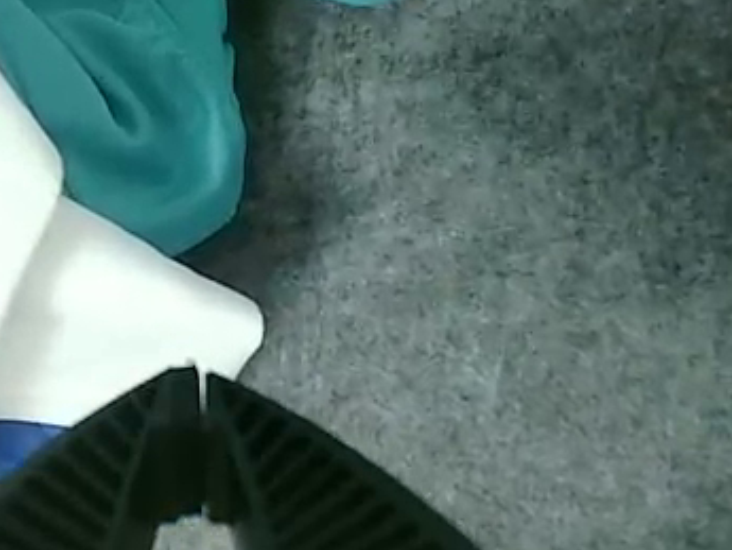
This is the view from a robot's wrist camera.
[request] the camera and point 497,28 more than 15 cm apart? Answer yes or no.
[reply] Yes
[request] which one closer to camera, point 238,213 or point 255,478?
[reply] point 255,478
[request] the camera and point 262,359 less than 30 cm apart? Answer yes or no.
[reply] Yes
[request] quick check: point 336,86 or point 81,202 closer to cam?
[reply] point 81,202
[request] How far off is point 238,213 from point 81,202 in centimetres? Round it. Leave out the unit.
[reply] 6
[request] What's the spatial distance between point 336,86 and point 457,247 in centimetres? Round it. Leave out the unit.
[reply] 5
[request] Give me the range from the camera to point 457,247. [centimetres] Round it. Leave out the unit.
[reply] 24
